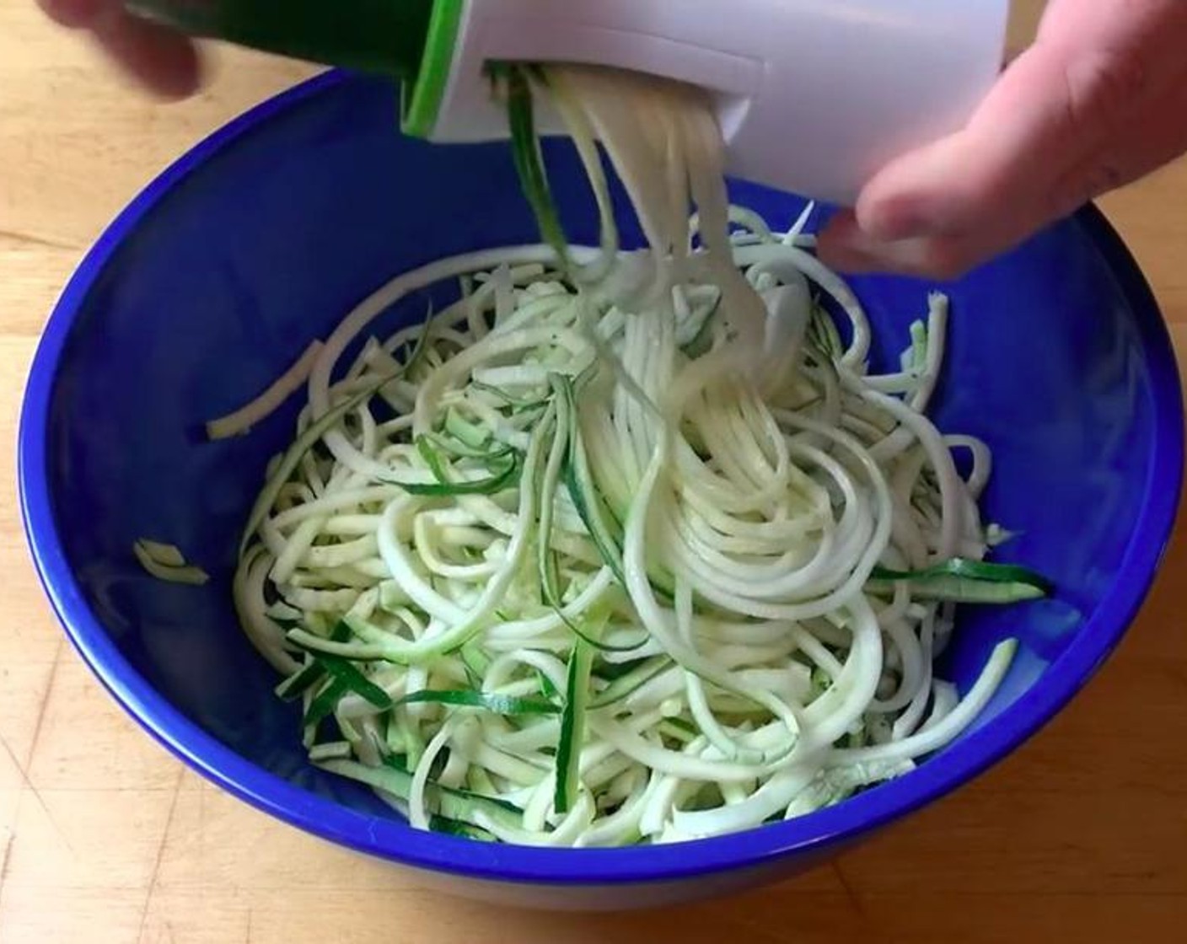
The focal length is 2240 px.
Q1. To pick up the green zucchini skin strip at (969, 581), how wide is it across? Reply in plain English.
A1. The real-world width of the green zucchini skin strip at (969, 581) is close to 0.010 meters.

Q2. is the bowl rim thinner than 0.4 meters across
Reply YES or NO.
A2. YES.

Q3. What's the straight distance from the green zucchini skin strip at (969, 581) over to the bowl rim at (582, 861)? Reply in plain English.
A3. The distance from the green zucchini skin strip at (969, 581) to the bowl rim at (582, 861) is 0.151 meters.

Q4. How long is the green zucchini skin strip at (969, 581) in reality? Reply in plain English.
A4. Along its longest axis, the green zucchini skin strip at (969, 581) measures 0.045 meters.

